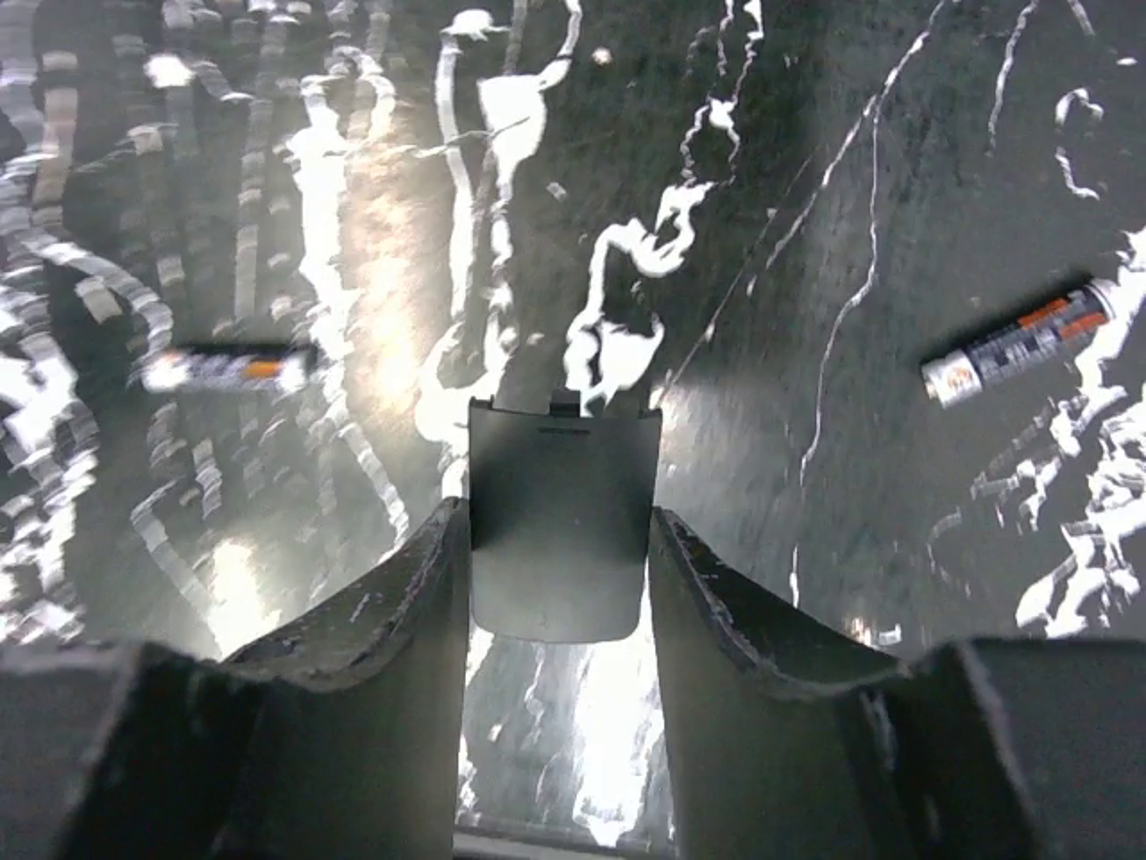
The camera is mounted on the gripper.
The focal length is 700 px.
> Edge to edge, how wide is the dark battery at <1044, 332>? A rough figure will do. Write numbers in words.
One centimetre.
> What depth does the camera see the dark battery at <1044, 332> at? A rough figure will do. Write numbers in words.
Sixteen centimetres.
